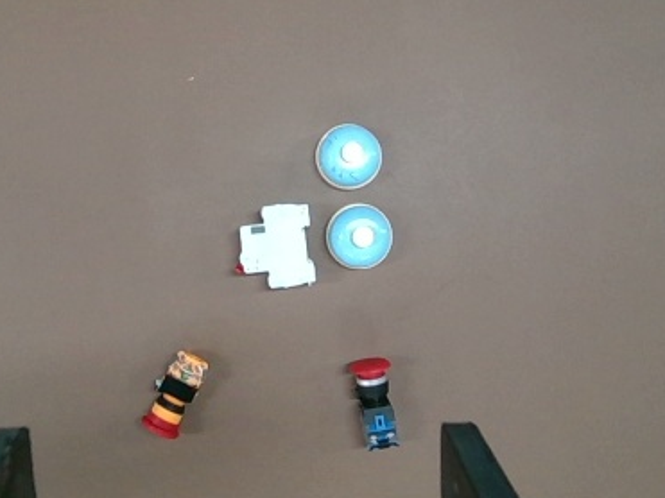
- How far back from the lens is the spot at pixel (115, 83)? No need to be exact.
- 67 centimetres
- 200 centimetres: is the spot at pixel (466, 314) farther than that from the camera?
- nope
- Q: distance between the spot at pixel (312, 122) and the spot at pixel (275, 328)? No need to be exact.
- 21 centimetres
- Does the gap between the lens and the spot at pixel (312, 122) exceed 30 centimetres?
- yep
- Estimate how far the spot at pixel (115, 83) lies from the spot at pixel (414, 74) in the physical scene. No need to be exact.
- 30 centimetres
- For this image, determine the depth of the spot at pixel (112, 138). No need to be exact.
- 67 centimetres
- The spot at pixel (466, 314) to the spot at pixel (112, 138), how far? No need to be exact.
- 39 centimetres
